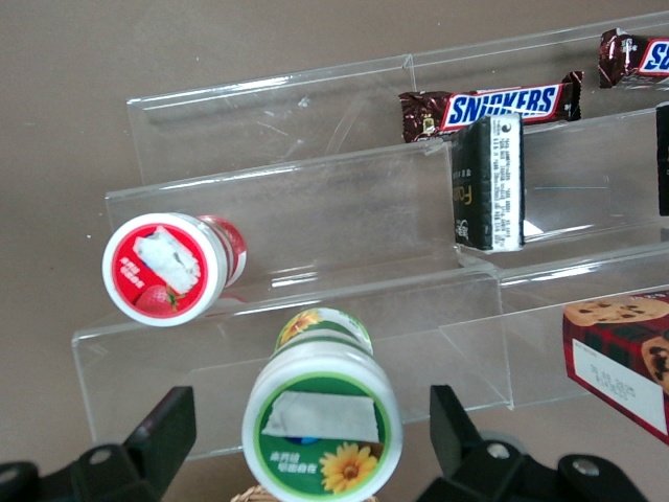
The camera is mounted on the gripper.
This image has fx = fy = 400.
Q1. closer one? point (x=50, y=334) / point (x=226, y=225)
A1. point (x=226, y=225)

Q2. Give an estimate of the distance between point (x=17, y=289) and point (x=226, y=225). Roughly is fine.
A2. 24 centimeters

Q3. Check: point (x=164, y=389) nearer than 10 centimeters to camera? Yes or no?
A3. no

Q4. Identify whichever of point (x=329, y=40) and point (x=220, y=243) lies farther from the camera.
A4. point (x=329, y=40)

